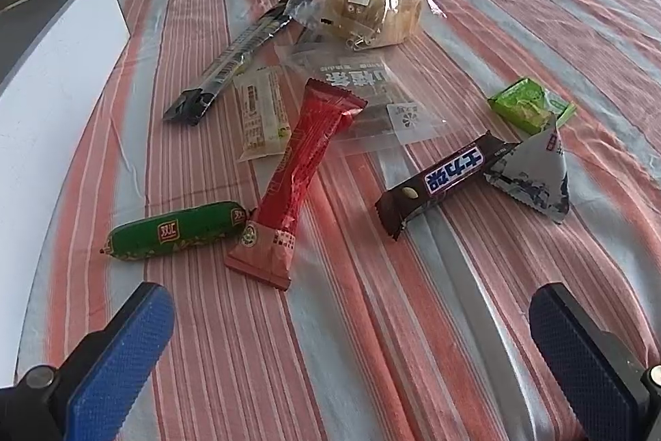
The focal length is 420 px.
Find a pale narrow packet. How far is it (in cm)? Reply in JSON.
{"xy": [262, 115], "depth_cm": 31.3}
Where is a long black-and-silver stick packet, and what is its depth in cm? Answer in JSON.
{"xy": [242, 57], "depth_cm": 38.6}
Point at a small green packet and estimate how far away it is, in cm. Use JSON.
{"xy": [532, 105], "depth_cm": 31.0}
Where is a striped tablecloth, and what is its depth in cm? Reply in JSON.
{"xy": [583, 37], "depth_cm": 40.1}
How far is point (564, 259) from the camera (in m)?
0.226
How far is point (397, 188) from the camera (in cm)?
25.3
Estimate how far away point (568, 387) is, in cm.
8.3
